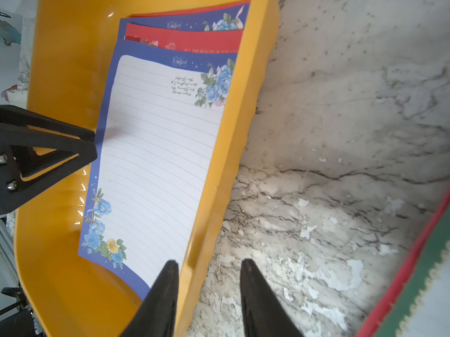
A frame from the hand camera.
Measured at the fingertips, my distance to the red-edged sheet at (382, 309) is 10.9 cm.
